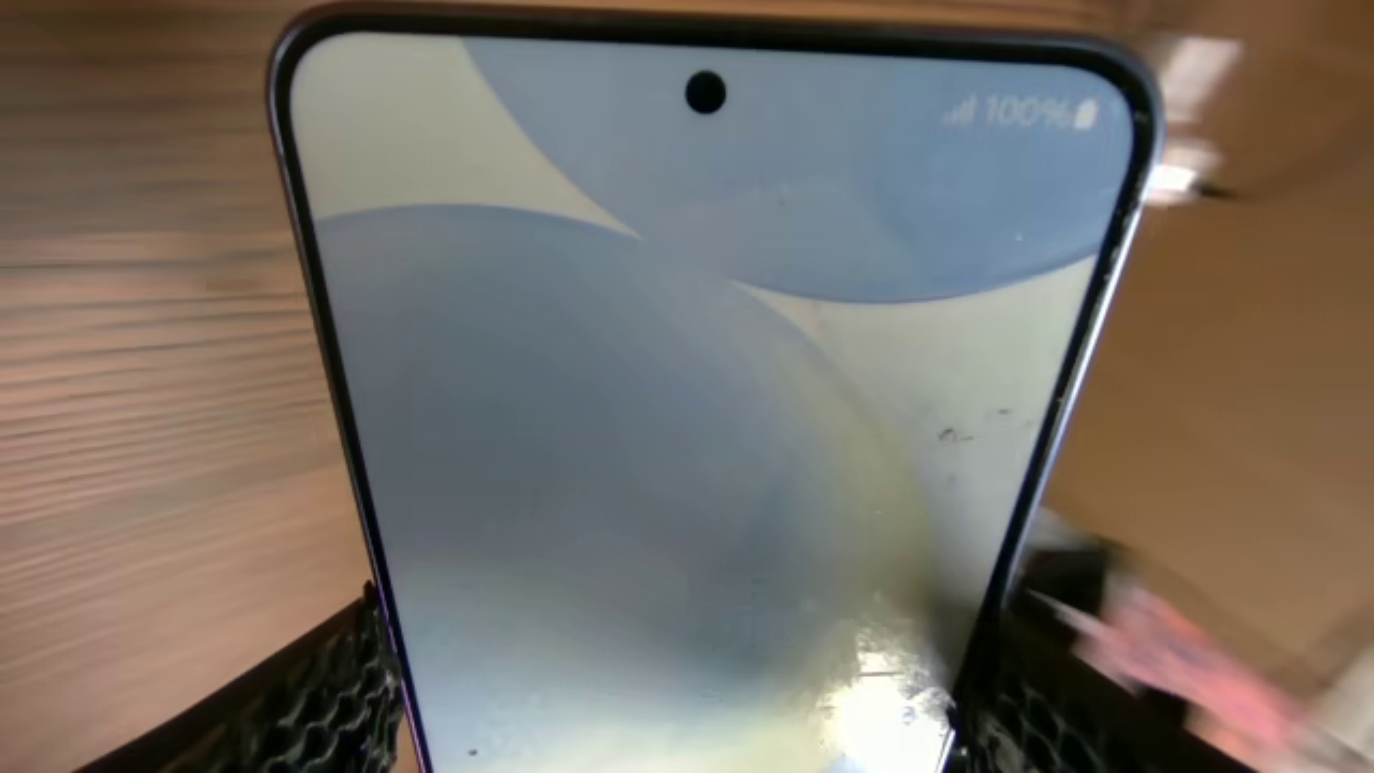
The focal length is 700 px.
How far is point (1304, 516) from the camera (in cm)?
79.5
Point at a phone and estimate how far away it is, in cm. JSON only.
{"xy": [713, 250], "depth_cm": 6.6}
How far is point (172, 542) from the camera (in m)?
0.193
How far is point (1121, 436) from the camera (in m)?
0.908
